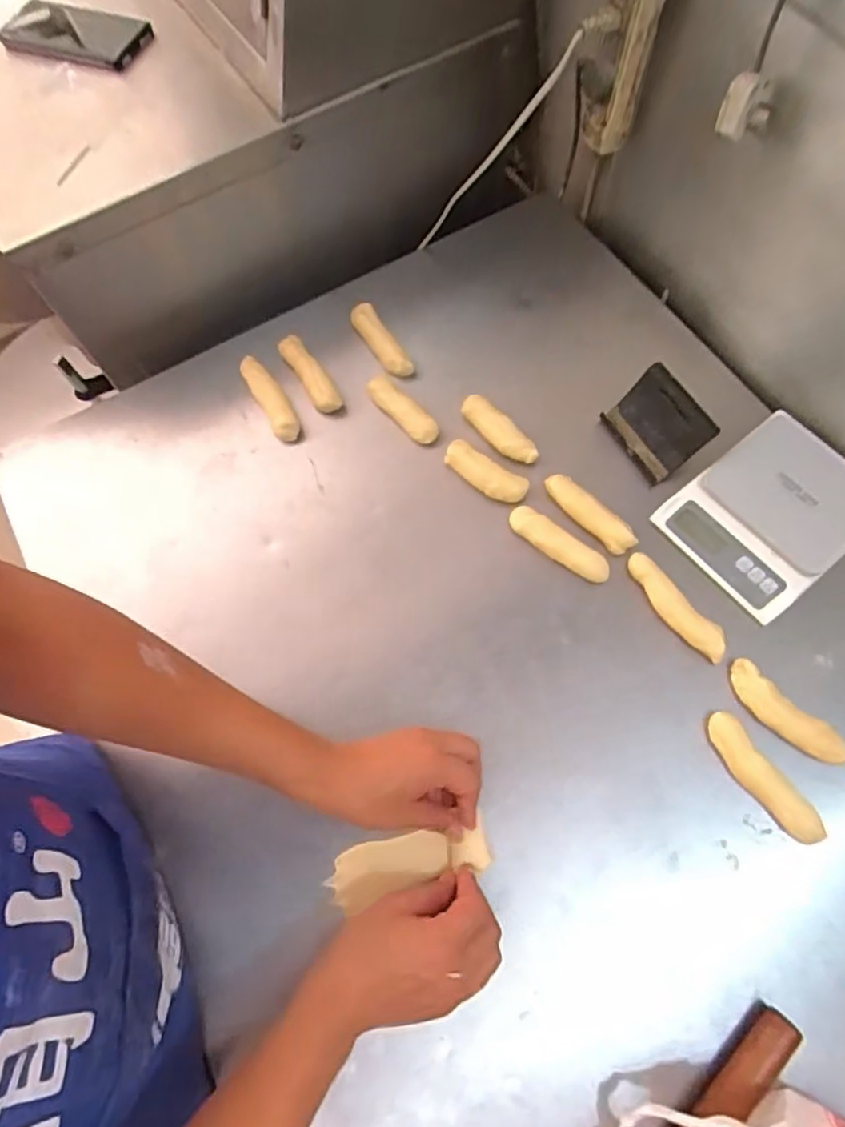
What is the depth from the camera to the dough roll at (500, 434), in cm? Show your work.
Edges: (466, 397), (532, 464)
Real size parallel to the image plane ~ 10.5 cm
Size in pixels = sqrt((532 - 466)**2 + (464 - 397)**2) = 94 px
Focal length ~ 610 px
Distance from the camera = focal length * real size / size in pixels = 610 * 10.5 / 94 = 68.1 cm
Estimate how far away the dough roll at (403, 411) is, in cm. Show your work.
Edges: (370, 380), (435, 442)
Real size parallel to the image plane ~ 10.3 cm
Size in pixels = sqrt((435 - 370)**2 + (442 - 380)**2) = 90 px
Distance from the camera = focal length * real size / size in pixels = 610 * 10.3 / 90 = 69.8 cm
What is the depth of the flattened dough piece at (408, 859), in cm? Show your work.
Edges: (328, 888), (486, 837)
Real size parallel to the image plane ~ 14.1 cm
Size in pixels = sqrt((486 - 328)**2 + (888 - 837)**2) = 166 px
Distance from the camera = focal length * real size / size in pixels = 610 * 14.1 / 166 = 51.8 cm
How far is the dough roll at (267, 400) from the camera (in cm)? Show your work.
Edges: (246, 356), (296, 443)
Real size parallel to the image plane ~ 11.8 cm
Size in pixels = sqrt((296 - 246)**2 + (443 - 356)**2) = 100 px
Distance from the camera = focal length * real size / size in pixels = 610 * 11.8 / 100 = 72.0 cm
